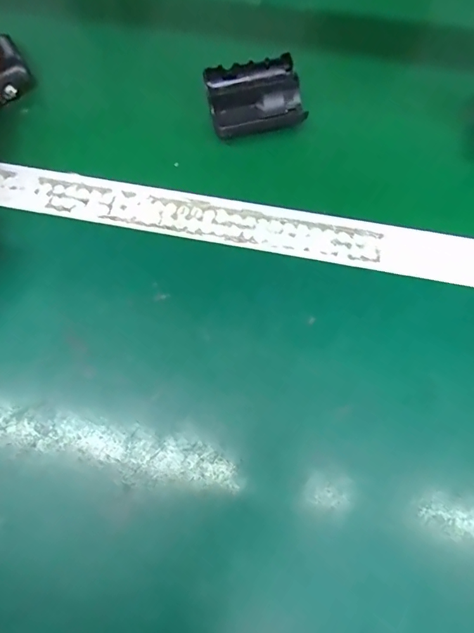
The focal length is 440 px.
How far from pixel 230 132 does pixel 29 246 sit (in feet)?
0.622

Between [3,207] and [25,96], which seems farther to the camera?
[25,96]

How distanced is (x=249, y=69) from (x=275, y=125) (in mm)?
58

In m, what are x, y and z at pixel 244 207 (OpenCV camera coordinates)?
(0.006, -0.090, 0.368)

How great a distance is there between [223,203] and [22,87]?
22.8cm

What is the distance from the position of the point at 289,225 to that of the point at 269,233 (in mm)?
19

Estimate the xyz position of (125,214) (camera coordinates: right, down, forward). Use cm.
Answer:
(-9.4, -8.6, 37.2)

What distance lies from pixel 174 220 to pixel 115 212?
0.051m

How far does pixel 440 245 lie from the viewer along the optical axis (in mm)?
357

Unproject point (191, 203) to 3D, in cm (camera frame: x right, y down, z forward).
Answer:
(-3.8, -9.4, 37.1)

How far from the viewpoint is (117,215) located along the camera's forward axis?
0.370m

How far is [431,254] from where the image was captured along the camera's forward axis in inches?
13.88

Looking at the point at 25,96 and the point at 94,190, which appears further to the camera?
the point at 25,96

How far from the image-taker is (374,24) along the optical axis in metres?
0.448

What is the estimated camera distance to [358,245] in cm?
35.3

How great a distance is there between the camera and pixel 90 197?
1.226 ft

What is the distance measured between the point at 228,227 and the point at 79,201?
0.129 metres

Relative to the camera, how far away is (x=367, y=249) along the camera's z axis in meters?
0.352

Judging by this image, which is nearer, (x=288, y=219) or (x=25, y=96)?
(x=288, y=219)

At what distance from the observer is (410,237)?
1.175ft

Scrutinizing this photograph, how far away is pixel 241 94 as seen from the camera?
1.266ft
